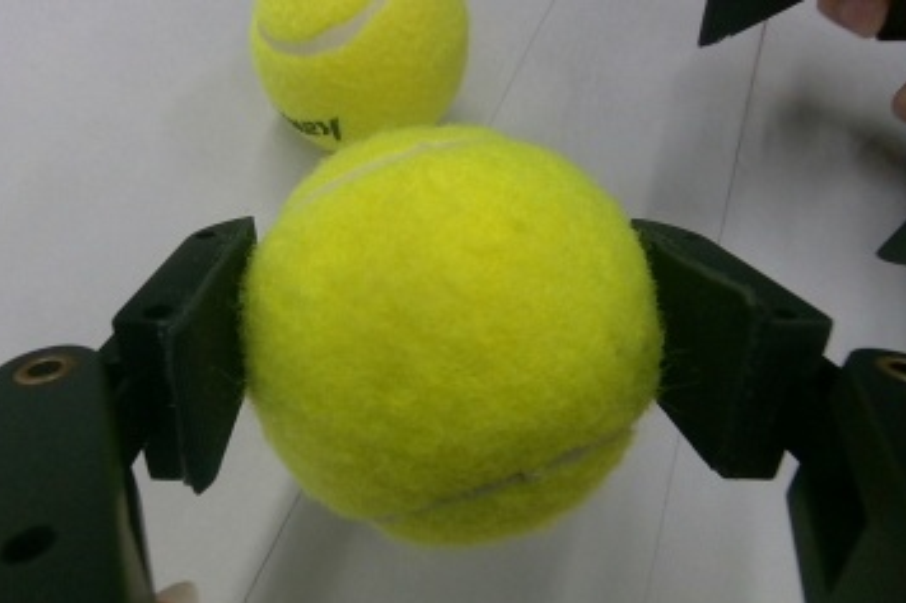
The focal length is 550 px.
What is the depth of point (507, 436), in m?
0.072
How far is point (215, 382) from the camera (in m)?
0.083
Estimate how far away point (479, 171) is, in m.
0.074
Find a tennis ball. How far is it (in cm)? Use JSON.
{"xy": [454, 342], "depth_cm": 7.0}
